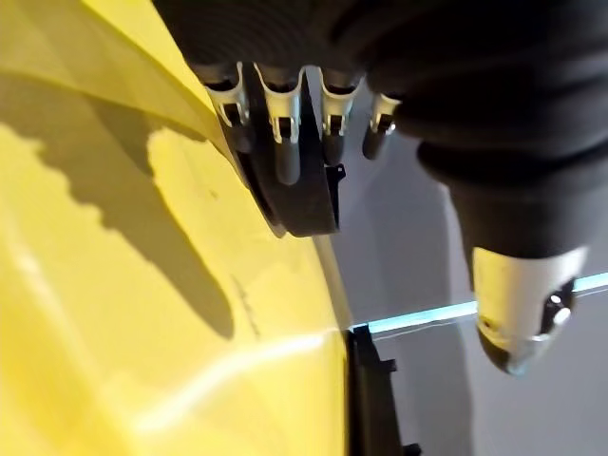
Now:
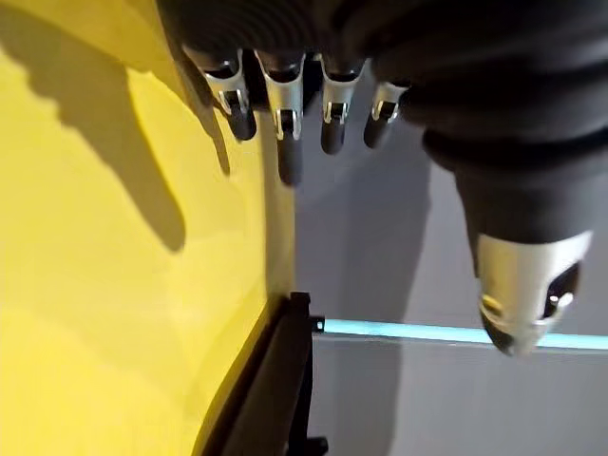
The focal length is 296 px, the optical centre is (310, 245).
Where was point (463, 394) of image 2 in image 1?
hidden
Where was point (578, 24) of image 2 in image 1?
on the gripper
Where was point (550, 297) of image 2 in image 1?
on the gripper
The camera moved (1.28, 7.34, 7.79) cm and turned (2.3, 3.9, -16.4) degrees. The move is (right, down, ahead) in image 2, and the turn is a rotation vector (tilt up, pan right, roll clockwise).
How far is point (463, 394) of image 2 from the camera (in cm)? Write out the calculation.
Same point in image 1: hidden, so can't triangulate
Depth ≈ 71.1 cm
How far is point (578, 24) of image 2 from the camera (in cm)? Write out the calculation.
Same point in image 1: it moves with the camera, so can't triangulate
Depth ≈ 4.1 cm
